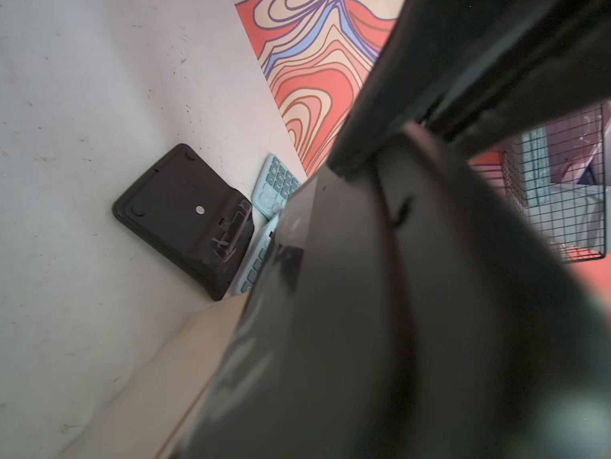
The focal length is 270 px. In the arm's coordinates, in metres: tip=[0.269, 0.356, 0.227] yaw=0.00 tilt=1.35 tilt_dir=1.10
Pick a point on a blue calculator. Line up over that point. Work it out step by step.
Blue calculator: pixel (278, 183)
Where the gripper would land: (43, 386)
Gap right in the image ≈ 0.168 m
Gap up in the image ≈ 0.287 m
Image right, in the arm's axes = (cos(yaw), sin(yaw)) = (cos(0.00), sin(0.00)) = (1.000, 0.000)
Image up, in the arm's axes = (-sin(yaw), cos(yaw)) = (0.000, 1.000)
Move = gap right × image right + gap up × image up = 0.168 × (1.000, 0.000) + 0.287 × (0.000, 1.000) = (0.168, 0.287) m
Goal = tip + move = (0.269, 0.356) + (0.168, 0.287) = (0.437, 0.643) m
Distance to move = √(0.168² + 0.287²) = 0.333 m
Lined up before moving (within 0.02 m)? 0.333 ≥ 0.02, so no
